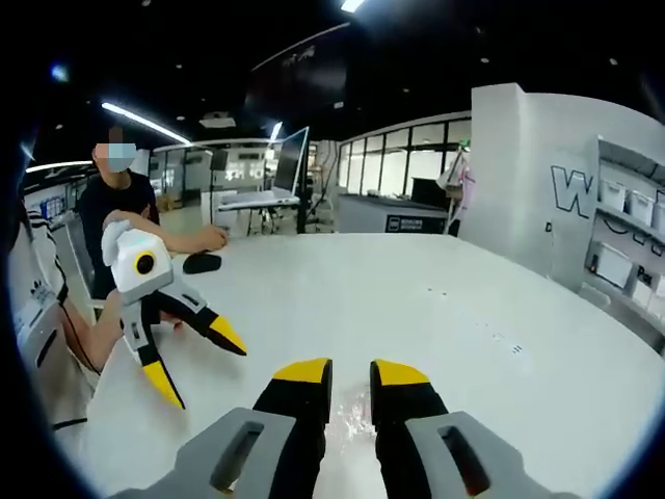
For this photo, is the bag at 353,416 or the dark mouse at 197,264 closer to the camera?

the bag

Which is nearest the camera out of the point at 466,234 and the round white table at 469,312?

the round white table at 469,312

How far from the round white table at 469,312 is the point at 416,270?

approx. 21cm

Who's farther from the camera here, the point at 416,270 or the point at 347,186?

the point at 347,186

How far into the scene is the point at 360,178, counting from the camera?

approx. 549cm

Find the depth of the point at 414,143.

approx. 407cm

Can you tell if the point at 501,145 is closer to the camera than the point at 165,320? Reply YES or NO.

NO

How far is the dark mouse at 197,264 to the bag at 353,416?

approx. 44cm

